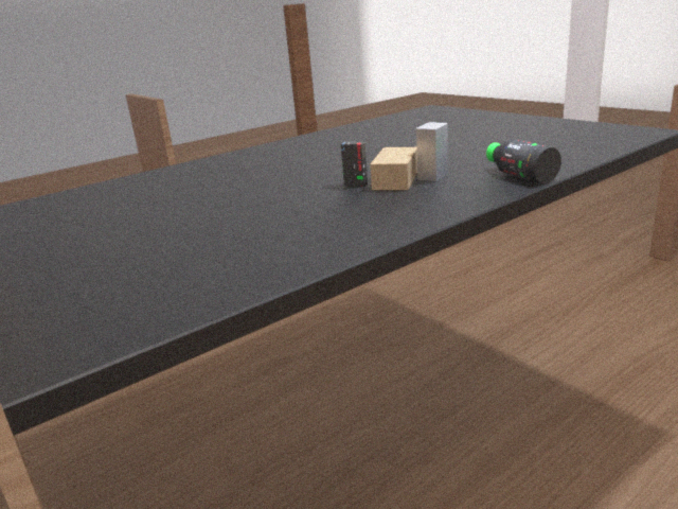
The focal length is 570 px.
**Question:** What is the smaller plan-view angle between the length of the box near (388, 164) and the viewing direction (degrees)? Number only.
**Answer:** 18

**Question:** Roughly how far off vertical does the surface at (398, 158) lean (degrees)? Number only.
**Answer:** 89

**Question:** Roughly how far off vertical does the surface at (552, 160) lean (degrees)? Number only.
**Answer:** 0

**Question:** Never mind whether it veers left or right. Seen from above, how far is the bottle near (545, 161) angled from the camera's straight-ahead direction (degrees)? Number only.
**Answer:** 26

